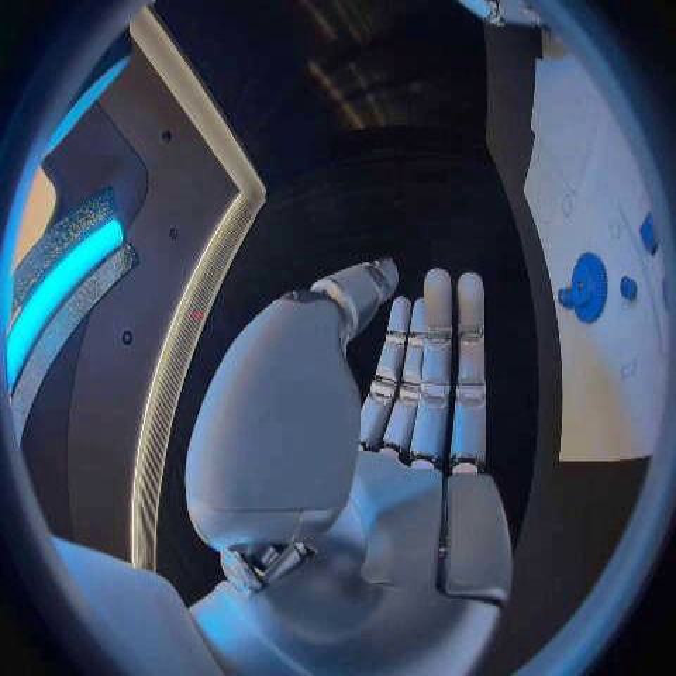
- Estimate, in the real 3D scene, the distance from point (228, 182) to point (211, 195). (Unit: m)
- roughly 0.232 m
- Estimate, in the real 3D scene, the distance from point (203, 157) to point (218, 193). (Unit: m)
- roughly 0.324 m
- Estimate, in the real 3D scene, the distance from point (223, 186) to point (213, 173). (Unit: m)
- roughly 0.142 m
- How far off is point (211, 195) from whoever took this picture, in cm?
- Looks like 129.6 cm.
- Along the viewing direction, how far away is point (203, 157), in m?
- 1.125 m or so.
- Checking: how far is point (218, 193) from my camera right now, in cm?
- Point (218, 193) sits about 135.6 cm away.
